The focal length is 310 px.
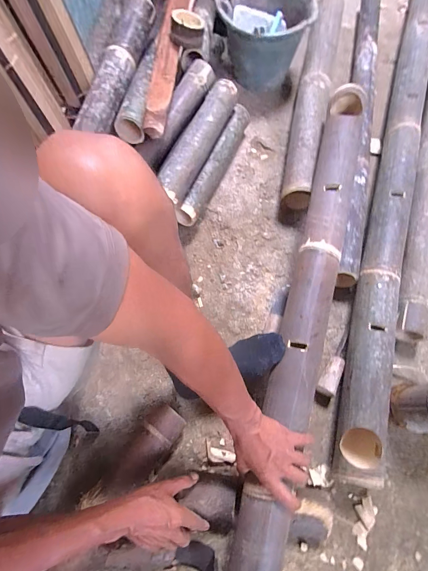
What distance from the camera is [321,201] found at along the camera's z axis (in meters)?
0.676

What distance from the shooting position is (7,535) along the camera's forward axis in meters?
0.310

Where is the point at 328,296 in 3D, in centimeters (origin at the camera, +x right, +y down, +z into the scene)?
(22.1, 2.8, 58.0)

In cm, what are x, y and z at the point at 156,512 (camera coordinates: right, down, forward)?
(-8.5, 33.8, 40.7)

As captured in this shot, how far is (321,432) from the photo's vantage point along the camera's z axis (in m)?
0.587

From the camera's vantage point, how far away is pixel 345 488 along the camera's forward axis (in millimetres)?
539

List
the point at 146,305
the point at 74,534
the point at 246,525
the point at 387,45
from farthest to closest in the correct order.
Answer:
the point at 387,45 → the point at 246,525 → the point at 74,534 → the point at 146,305

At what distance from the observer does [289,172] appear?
0.822 m

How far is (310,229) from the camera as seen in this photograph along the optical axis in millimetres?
649

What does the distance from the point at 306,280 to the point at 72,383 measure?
0.448m

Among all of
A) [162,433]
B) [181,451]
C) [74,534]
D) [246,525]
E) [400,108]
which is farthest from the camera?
[400,108]

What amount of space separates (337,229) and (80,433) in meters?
0.648

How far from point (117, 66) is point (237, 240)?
46.5cm

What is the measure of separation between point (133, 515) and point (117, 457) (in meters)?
0.171

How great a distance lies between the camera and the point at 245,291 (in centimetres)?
73.5

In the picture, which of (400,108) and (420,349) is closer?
(420,349)

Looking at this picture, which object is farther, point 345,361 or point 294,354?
point 345,361

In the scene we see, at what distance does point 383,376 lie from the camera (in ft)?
1.822

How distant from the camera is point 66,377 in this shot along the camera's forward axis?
41.4cm

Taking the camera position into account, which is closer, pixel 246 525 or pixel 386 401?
pixel 246 525

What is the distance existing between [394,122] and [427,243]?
380mm

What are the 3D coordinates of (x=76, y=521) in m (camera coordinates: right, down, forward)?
(-0.175, 0.300, 0.352)

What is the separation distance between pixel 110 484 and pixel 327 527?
0.395m
